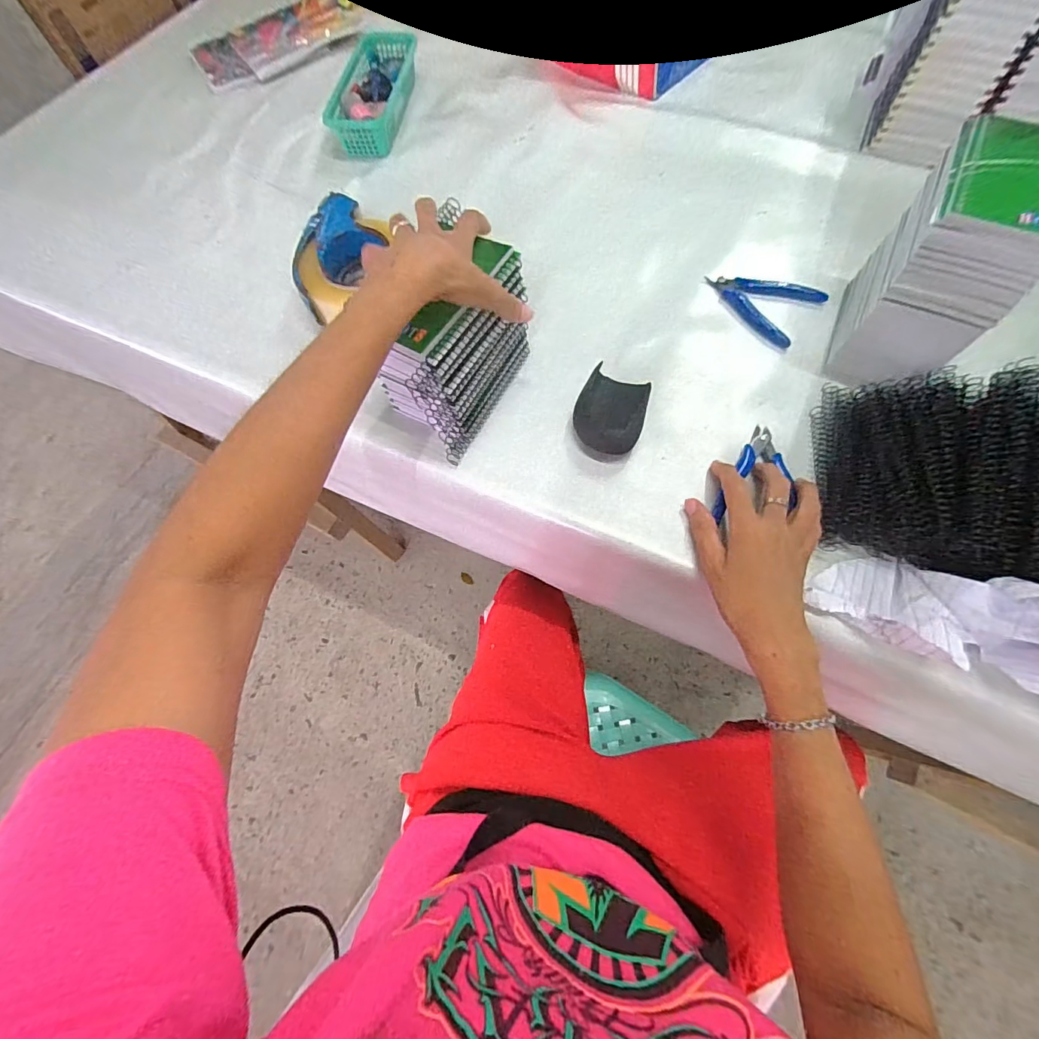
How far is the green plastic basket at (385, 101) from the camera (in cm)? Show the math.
Endpoints: (401, 31), (352, 159)
Physical size ≈ 18.6 cm
Size in the image = √((401 - 352)² + (159 - 31)²) = 137 px
Focal length ≈ 470 px
Distance from the camera = focal length · physical size / size in the image = 470 · 18.6 / 137 = 63.8 cm
